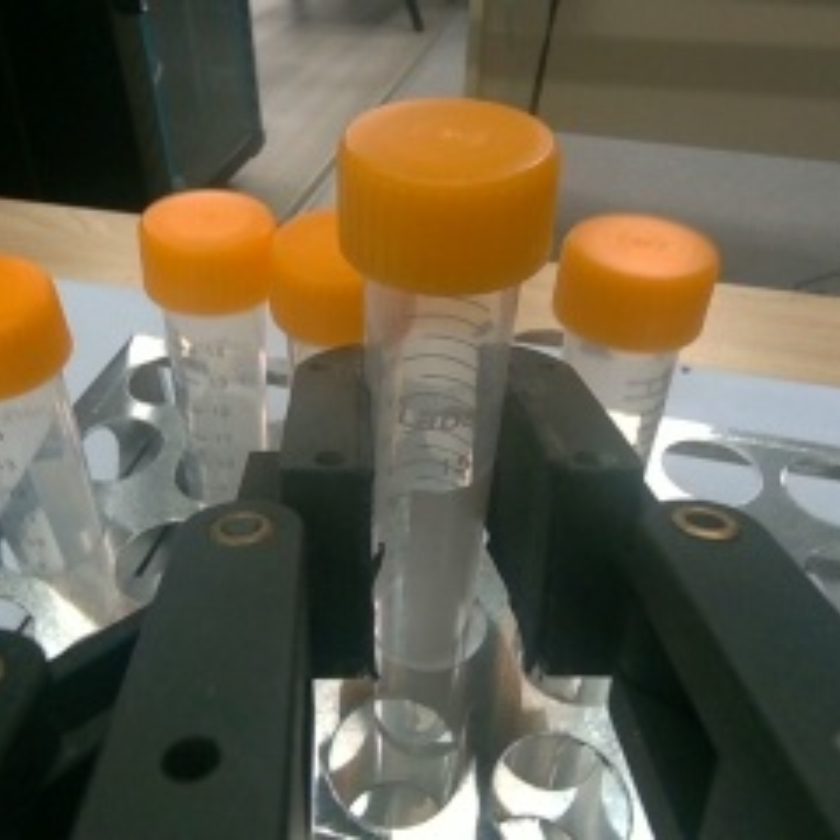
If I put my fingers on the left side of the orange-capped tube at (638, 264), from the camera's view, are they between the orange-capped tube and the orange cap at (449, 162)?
yes
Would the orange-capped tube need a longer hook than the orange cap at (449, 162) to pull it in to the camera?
yes
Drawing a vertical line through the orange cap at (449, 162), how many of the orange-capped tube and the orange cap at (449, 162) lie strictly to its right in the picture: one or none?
one
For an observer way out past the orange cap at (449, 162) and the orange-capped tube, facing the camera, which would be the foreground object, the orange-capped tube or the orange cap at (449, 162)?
the orange-capped tube
